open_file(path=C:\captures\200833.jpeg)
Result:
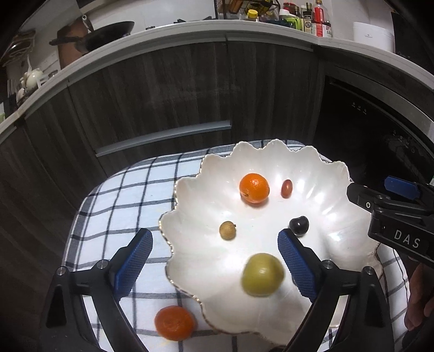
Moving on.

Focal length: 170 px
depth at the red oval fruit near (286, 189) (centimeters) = 25.1
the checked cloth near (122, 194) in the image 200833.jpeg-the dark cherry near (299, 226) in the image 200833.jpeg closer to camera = dark cherry
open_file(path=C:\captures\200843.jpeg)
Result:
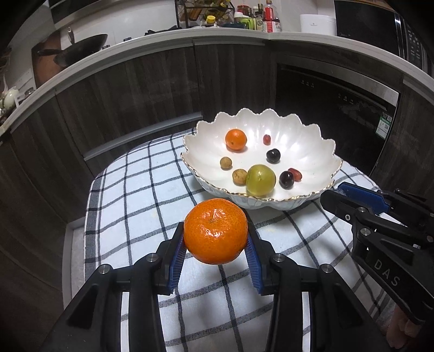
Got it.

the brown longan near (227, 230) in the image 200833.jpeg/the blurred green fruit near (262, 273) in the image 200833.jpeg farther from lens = brown longan
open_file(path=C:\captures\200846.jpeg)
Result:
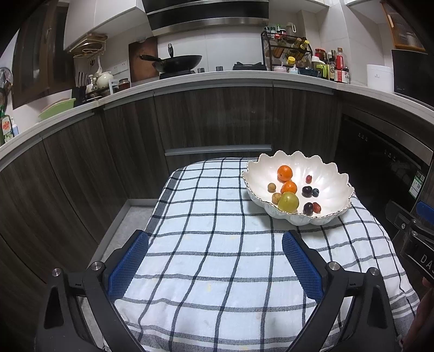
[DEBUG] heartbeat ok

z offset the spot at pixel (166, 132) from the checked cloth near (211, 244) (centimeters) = 52.4
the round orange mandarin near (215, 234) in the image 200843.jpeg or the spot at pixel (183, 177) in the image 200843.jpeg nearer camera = round orange mandarin near (215, 234) in the image 200843.jpeg
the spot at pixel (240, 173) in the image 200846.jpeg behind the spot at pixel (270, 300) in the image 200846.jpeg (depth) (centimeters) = 32.0
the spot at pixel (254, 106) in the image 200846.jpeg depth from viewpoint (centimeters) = 73.1
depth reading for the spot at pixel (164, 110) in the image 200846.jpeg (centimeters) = 76.3
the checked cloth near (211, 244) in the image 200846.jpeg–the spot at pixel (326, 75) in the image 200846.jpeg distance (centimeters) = 113.9
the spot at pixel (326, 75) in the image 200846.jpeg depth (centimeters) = 70.1
